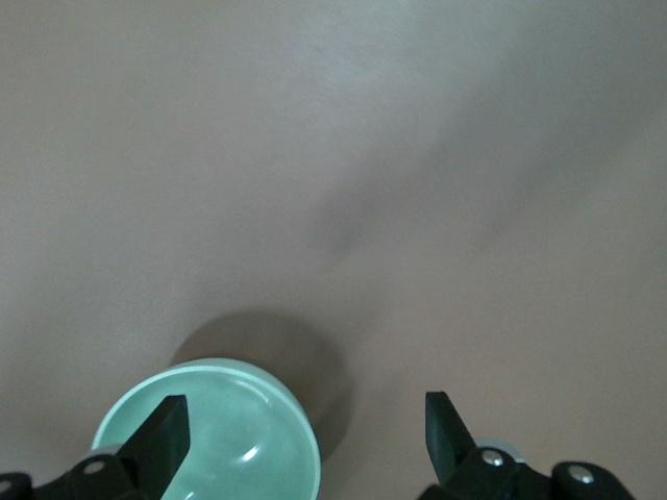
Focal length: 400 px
Question: The green bowl near (230, 458) sits on which side of the fingers, left or right?
Answer: left

Question: would 5 cm of forward travel leave the gripper short of the green bowl near (230, 458)
Yes or no?
Answer: Yes

